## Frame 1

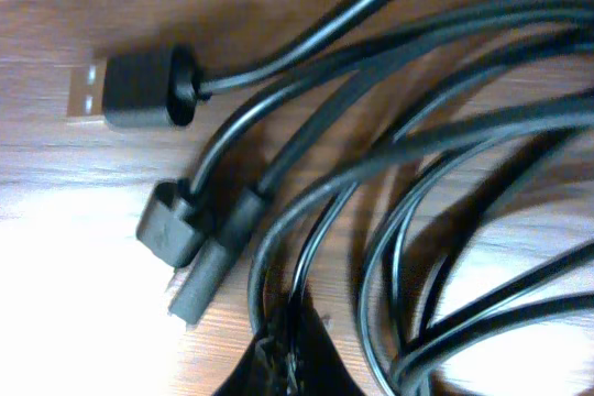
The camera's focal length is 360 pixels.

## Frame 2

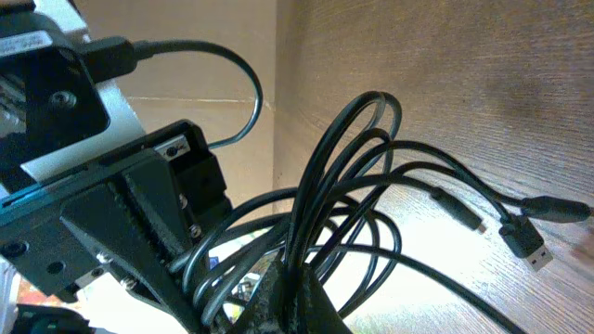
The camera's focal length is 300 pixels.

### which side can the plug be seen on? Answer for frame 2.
right

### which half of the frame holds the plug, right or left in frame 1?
left

